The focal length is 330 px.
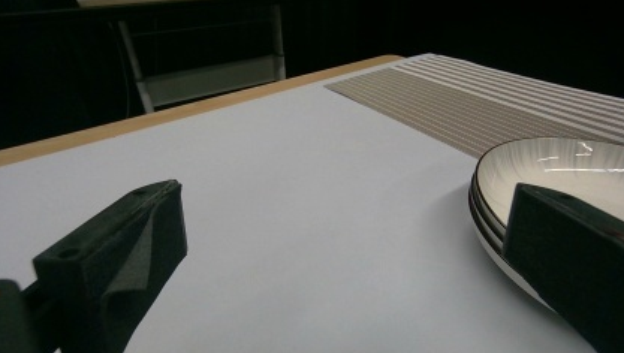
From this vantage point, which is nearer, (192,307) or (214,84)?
(192,307)

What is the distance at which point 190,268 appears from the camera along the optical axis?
0.227 m

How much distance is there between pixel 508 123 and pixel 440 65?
9.36 inches

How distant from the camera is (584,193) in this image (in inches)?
10.56

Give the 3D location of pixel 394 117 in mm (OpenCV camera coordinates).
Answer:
(106, -76, 420)

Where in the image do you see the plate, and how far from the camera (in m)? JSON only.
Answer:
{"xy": [570, 177], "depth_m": 0.274}

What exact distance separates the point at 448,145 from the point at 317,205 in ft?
0.576

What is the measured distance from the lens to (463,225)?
0.258 m

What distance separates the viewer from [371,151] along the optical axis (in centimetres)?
35.3

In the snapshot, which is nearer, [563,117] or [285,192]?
[285,192]

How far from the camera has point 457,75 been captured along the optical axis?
543mm

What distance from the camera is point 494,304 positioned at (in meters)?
0.200

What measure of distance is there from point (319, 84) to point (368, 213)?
314 mm

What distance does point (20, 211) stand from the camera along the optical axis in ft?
0.921

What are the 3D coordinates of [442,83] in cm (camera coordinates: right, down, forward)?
(20.6, -14.8, 51.4)

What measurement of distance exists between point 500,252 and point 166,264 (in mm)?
191

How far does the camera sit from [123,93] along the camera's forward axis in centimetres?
151.9

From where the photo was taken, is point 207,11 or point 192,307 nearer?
point 192,307
